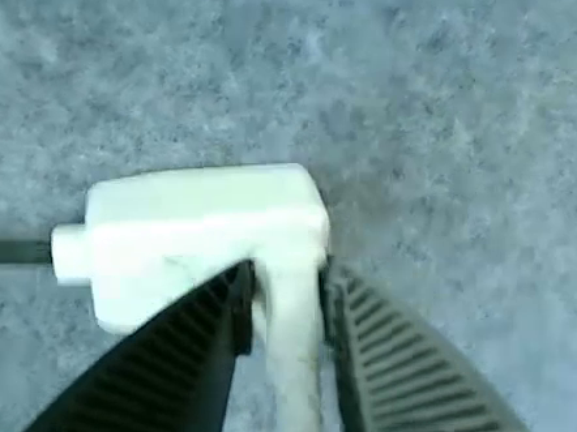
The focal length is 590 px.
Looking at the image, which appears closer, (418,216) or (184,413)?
(184,413)

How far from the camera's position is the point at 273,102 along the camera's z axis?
0.435ft

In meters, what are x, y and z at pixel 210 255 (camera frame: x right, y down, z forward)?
(-0.017, 0.009, 0.133)

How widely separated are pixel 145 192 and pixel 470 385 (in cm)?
7.9

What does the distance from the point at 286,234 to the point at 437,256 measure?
56 mm

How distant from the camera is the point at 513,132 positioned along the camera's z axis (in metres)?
0.149

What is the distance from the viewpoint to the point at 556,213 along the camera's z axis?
0.549ft

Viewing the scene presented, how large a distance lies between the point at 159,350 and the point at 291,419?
0.036 metres

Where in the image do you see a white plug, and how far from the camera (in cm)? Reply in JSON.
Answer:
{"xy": [196, 227], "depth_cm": 13.1}

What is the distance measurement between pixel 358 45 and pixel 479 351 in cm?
10.9

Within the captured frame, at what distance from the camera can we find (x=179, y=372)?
0.097 metres

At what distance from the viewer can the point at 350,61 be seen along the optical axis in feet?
0.429

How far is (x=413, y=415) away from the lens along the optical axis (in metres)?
0.087

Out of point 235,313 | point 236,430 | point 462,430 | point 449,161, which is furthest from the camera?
point 236,430

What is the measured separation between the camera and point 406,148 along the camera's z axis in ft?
0.475

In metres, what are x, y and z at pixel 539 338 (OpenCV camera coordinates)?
(0.080, 0.039, 0.191)

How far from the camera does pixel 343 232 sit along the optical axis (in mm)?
154

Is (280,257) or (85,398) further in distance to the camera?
(280,257)
